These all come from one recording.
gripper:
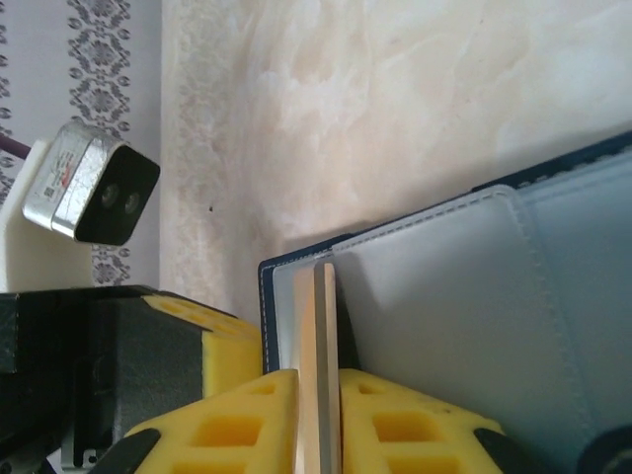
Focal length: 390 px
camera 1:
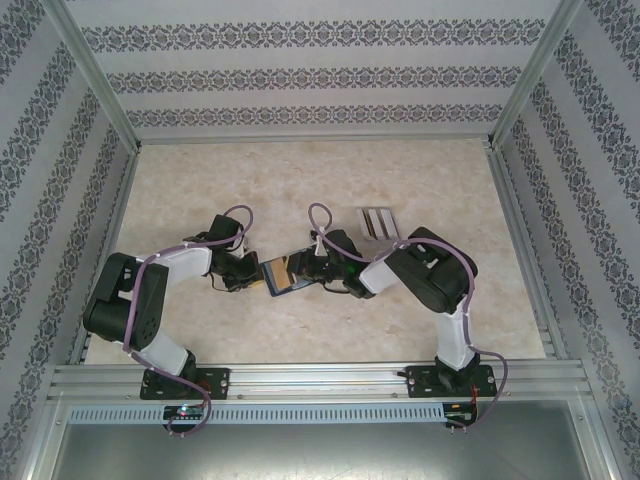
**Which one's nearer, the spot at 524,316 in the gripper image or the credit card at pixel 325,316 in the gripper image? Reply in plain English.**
The spot at 524,316 in the gripper image and the credit card at pixel 325,316 in the gripper image differ in depth, and the closer of them is the spot at 524,316 in the gripper image.

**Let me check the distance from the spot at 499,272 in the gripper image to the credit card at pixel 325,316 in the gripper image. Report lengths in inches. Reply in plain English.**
A string stretched from the spot at 499,272 in the gripper image to the credit card at pixel 325,316 in the gripper image would measure 1.6 in.

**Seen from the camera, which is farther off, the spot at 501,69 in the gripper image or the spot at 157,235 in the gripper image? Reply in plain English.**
Comparing the spot at 157,235 in the gripper image and the spot at 501,69 in the gripper image, the more distant object is the spot at 157,235 in the gripper image.

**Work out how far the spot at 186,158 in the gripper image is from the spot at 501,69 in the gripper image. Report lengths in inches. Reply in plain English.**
A straight line from the spot at 186,158 in the gripper image to the spot at 501,69 in the gripper image would be 12.7 in long.

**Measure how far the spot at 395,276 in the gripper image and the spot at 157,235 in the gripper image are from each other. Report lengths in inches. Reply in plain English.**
The distance of the spot at 395,276 in the gripper image from the spot at 157,235 in the gripper image is about 21.8 in.

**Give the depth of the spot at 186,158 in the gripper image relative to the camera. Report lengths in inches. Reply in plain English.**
From the lens, the spot at 186,158 in the gripper image is about 13.9 in away.

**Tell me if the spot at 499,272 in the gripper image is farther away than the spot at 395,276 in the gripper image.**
No.

